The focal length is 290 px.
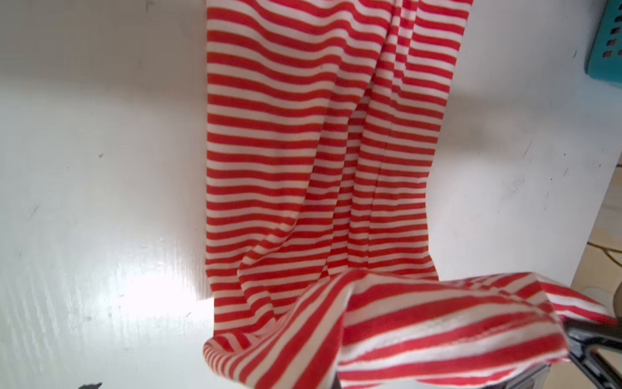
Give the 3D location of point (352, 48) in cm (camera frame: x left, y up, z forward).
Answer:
(-2.7, 8.8, 19.8)

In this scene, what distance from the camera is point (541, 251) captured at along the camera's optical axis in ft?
1.392

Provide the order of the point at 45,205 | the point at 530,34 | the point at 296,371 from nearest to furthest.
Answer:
the point at 296,371
the point at 45,205
the point at 530,34

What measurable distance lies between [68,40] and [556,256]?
24.08 inches

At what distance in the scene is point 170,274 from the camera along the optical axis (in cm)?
18.5

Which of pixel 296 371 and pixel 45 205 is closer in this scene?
pixel 296 371

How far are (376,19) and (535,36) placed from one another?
20.4 centimetres

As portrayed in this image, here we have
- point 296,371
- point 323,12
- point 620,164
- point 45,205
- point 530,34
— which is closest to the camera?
point 296,371

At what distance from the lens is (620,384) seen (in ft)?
0.533

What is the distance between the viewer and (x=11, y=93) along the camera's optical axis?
136 millimetres

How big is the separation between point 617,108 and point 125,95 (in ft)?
1.949

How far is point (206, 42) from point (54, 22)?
6.4 cm

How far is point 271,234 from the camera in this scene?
200 millimetres

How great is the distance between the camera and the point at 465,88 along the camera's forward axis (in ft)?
0.876

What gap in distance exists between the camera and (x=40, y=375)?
16.4 centimetres

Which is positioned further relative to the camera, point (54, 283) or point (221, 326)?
point (221, 326)

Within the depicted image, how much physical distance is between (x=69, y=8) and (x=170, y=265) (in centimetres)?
13.0

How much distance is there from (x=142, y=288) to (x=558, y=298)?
0.252 m

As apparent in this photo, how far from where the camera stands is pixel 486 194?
0.323 meters

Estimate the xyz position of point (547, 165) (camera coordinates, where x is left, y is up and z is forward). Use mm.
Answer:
(-299, 32, 369)

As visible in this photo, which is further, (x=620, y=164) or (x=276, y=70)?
(x=620, y=164)

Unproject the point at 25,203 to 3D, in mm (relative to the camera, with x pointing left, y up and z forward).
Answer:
(140, -5, 146)

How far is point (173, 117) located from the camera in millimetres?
167
